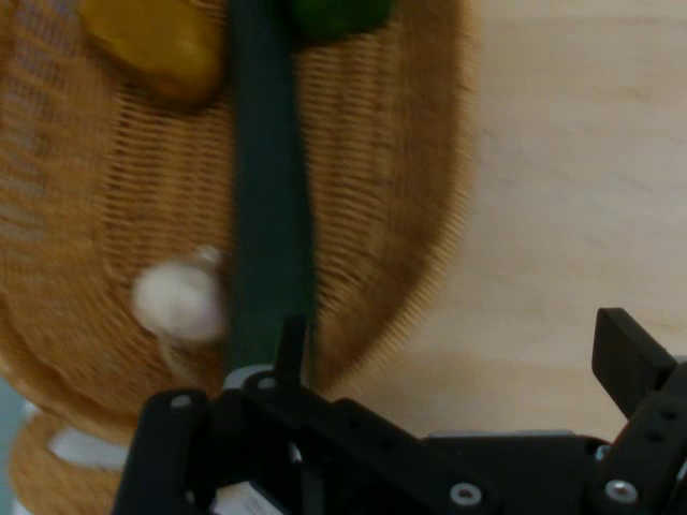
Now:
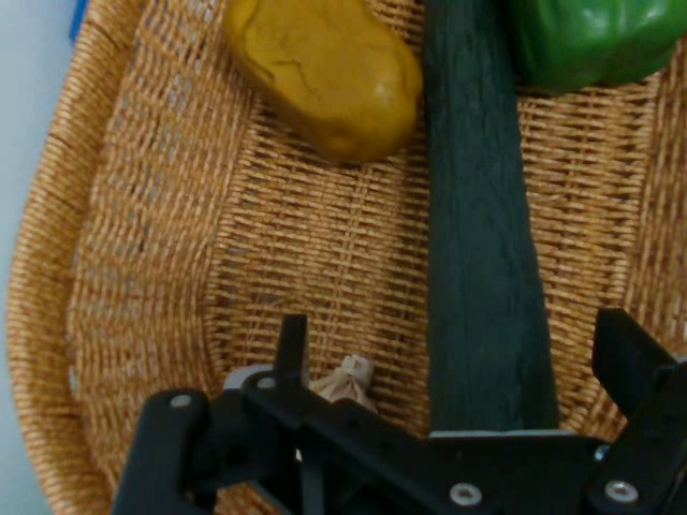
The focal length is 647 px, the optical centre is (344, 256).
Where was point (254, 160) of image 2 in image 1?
[123, 119]
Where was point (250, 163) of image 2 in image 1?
[120, 122]
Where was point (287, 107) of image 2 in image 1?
[128, 70]
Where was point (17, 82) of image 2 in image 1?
out of view
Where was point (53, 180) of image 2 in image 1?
out of view
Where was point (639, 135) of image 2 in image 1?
[388, 62]
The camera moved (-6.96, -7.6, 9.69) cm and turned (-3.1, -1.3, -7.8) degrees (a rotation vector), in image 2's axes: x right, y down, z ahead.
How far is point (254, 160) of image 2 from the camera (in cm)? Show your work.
Same point in image 1: (123, 119)
Lens distortion: small
Corrected for the turn = (123, 119) rotated by (3.1, 1.3, 7.8) degrees = (159, 55)
Parallax in y = 55 − 160 = -105 px
Pixels from centre = 55 − 256 = -201 px
Depth = (focal length × move down − pixels from centre × move ahead) / parallax = (647 × (-7.6) − (-201) × 9.69) / (-105) = (-4917.2 − (-1947.69)) / (-105) = -2969.51 / (-105) = 28.3 cm
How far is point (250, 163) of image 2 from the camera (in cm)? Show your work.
Same point in image 1: (120, 122)
Lens distortion: small
Corrected for the turn = (120, 122) rotated by (3.1, 1.3, 7.8) degrees = (156, 58)
Parallax in y = 58 − 163 = -105 px
Pixels from centre = 58 − 256 = -198 px
Depth = (focal length × move down − pixels from centre × move ahead) / parallax = (647 × (-7.6) − (-198) × 9.69) / (-105) = (-4917.2 − (-1918.62)) / (-105) = -2998.58 / (-105) = 28.6 cm
